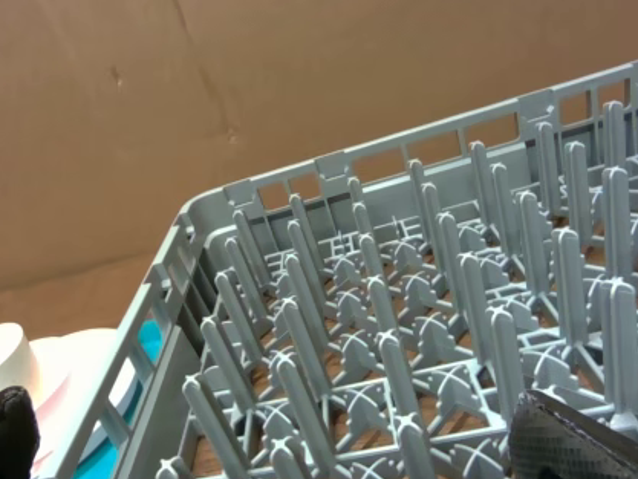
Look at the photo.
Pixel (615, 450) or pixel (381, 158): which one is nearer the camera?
pixel (615, 450)
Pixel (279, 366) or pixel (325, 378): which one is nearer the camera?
pixel (279, 366)
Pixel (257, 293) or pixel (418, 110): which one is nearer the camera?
pixel (257, 293)
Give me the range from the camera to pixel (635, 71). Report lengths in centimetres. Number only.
44.4
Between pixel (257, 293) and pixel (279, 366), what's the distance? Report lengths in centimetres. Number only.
17.4
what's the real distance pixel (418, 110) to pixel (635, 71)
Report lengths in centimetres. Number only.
19.9
